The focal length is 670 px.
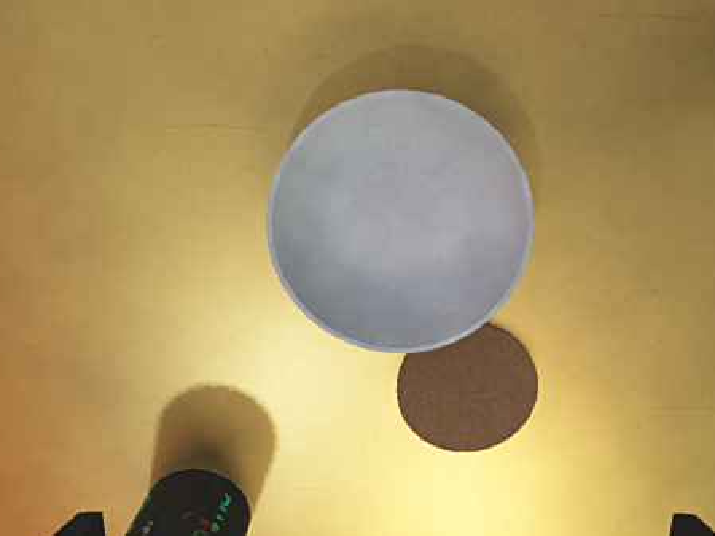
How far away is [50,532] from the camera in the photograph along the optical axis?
0.439m

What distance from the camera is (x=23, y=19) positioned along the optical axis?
355mm

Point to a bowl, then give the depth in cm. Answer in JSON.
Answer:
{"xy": [400, 221], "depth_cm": 37.0}

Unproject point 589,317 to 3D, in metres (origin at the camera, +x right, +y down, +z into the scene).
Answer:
(0.137, 0.029, 0.385)

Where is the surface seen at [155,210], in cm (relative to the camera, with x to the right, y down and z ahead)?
(-11.0, -3.1, 37.8)

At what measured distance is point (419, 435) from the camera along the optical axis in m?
0.406

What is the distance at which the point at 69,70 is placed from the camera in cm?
36.0

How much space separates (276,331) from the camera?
1.297ft

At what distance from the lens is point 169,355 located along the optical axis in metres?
0.402

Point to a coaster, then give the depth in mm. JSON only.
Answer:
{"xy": [468, 390], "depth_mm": 397}

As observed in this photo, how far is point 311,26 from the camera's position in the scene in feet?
1.145

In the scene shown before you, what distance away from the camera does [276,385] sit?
405mm

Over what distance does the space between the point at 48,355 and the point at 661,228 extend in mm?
361

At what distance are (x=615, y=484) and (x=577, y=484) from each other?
0.98 inches

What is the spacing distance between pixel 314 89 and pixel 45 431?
0.862 ft

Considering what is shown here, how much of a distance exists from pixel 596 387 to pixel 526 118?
6.59 inches
